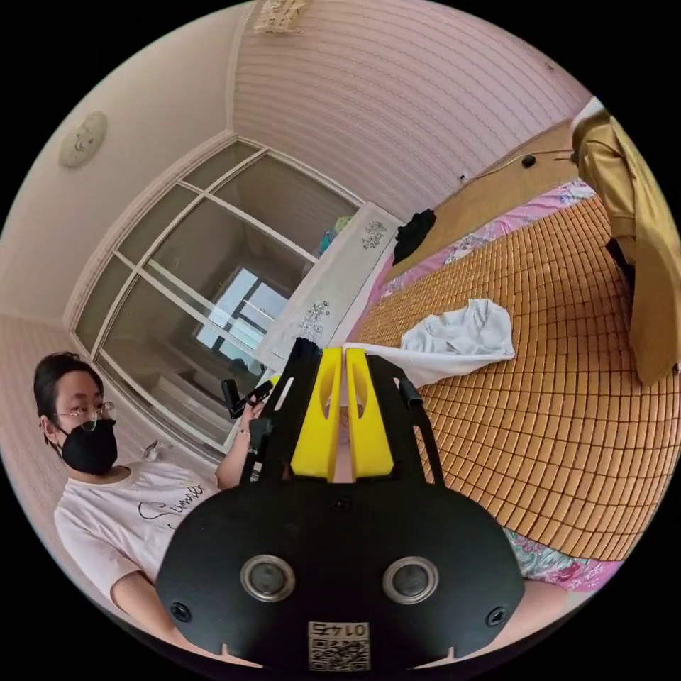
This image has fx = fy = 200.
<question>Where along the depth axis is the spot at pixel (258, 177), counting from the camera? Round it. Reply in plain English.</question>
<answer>152 cm, roughly.</answer>
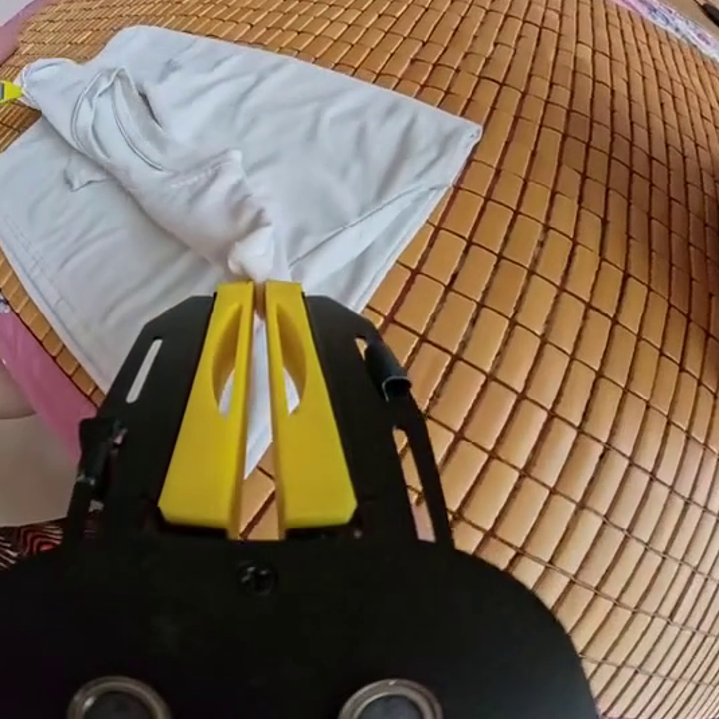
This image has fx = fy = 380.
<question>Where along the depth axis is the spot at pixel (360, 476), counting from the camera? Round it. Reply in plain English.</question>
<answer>7 cm, roughly.</answer>
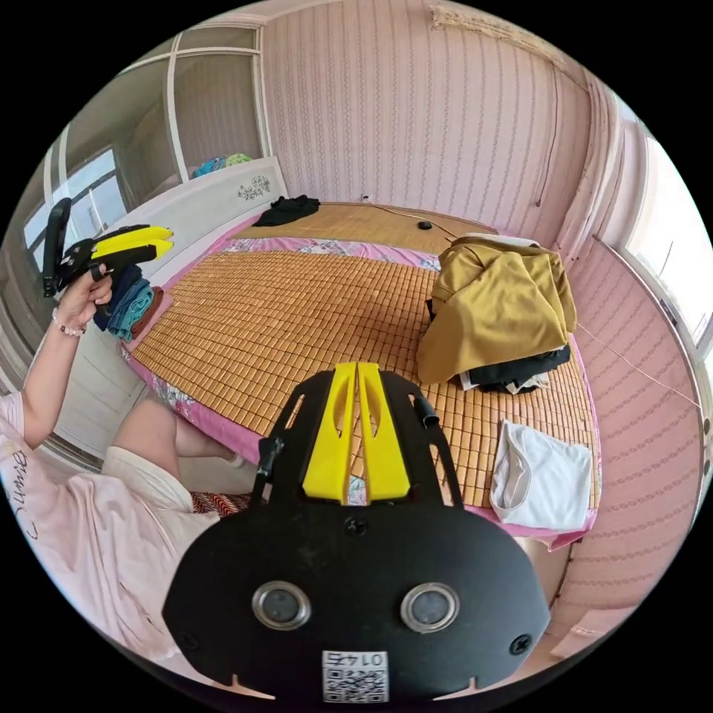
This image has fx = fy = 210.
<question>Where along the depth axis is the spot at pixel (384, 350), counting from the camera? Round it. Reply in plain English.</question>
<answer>58 cm, roughly.</answer>
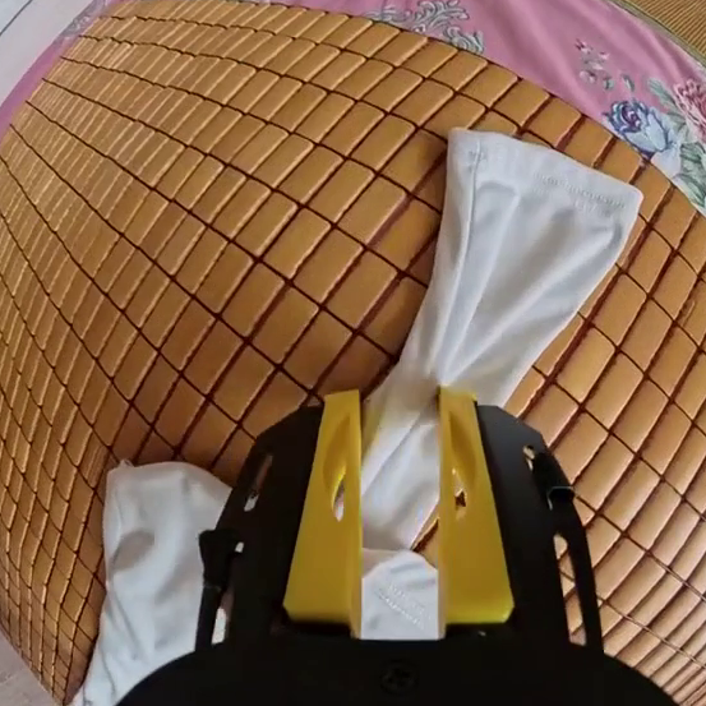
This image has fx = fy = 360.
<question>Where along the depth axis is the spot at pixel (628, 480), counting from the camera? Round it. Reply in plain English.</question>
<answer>14 cm, roughly.</answer>
